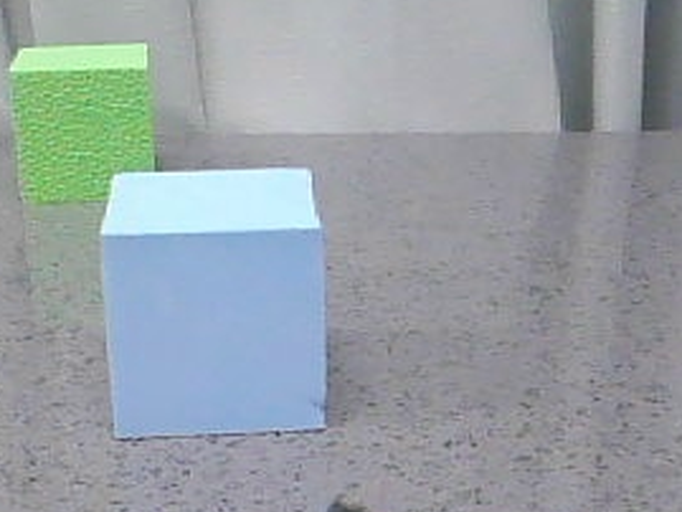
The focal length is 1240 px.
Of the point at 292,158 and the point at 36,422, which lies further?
the point at 292,158

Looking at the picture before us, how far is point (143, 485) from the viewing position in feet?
1.054

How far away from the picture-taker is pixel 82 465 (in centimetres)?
33.2

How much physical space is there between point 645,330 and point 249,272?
0.507 feet

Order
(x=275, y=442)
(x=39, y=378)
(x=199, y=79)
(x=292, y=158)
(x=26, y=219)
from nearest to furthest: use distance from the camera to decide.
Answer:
1. (x=275, y=442)
2. (x=39, y=378)
3. (x=26, y=219)
4. (x=292, y=158)
5. (x=199, y=79)

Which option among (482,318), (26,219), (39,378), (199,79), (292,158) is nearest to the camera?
(39,378)

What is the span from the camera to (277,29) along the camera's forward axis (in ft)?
2.255

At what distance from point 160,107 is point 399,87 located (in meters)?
0.131

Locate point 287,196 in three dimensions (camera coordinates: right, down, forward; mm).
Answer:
(-15, -17, 357)

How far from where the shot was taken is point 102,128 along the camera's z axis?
557 mm

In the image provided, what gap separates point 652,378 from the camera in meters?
0.382

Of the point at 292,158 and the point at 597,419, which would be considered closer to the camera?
the point at 597,419

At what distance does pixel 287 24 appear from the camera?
2.251 feet

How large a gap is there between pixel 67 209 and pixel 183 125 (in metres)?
0.149

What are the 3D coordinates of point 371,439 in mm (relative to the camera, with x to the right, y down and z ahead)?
(9, 51, 345)

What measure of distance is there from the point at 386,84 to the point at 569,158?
114mm

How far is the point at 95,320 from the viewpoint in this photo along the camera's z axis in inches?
16.96

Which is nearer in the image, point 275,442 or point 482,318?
point 275,442

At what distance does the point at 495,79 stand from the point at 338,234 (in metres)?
0.202

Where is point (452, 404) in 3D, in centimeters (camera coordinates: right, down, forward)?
(3.3, 4.4, 36.6)

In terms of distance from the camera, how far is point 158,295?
0.332 m

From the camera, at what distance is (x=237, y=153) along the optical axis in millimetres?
654

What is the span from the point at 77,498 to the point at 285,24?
41.7cm
